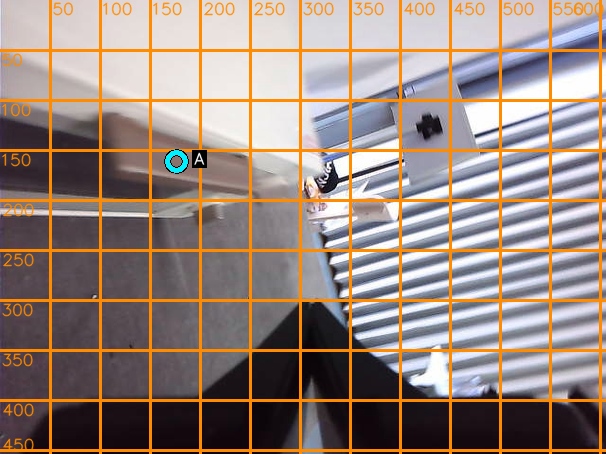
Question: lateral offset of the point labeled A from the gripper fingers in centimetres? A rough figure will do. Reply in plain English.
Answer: 7 centimeters to the left.

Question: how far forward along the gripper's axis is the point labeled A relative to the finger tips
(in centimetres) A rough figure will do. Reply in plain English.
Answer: The point labeled A: 12 centimeters.

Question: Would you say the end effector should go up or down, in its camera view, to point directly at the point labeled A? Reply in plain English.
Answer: Move up in the image.

